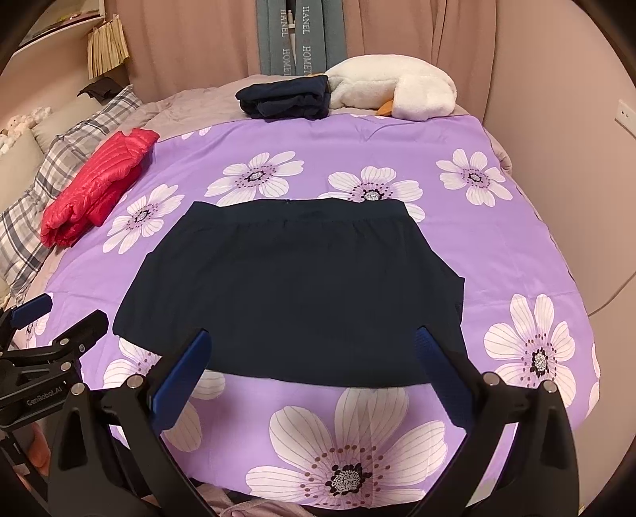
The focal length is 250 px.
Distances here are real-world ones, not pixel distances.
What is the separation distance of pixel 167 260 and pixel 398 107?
74.6cm

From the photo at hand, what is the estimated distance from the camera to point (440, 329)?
10.98 inches

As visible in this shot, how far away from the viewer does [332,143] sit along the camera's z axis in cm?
66.5

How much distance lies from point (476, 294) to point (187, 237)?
53.5 cm

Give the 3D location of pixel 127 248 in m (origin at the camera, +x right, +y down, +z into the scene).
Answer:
(-0.461, -0.027, 0.469)

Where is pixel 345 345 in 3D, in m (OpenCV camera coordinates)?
(0.038, 0.107, 0.292)

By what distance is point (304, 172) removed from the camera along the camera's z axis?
58.7 cm

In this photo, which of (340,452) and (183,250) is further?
(183,250)

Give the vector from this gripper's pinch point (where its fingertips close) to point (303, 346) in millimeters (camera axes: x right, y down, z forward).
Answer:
(-17, 73, 167)

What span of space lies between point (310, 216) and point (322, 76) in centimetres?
59.0

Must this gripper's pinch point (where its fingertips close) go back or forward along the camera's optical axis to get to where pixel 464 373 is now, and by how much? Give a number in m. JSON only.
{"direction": "back", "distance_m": 0.058}

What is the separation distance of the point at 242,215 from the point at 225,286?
0.168 meters

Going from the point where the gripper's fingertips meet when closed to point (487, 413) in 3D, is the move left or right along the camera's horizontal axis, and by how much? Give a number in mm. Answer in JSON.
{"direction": "right", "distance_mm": 51}

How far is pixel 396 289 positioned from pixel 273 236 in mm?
219

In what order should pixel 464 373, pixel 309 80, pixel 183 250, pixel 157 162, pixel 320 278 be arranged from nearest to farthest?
pixel 464 373, pixel 320 278, pixel 183 250, pixel 309 80, pixel 157 162

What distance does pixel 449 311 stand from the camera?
290mm

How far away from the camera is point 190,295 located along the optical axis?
1.154 feet

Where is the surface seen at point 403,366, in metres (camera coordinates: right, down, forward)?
(0.110, 0.133, 0.272)

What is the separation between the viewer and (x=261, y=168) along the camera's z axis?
2.027ft

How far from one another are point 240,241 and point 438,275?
12.98 inches

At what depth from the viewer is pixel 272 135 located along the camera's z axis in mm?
681

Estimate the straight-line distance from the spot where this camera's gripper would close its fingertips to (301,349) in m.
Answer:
0.183

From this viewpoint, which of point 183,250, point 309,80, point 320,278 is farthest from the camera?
point 309,80

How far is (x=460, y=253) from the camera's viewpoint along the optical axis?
1.294ft

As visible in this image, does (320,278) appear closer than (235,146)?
Yes

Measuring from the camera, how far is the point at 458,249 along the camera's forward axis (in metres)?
0.400
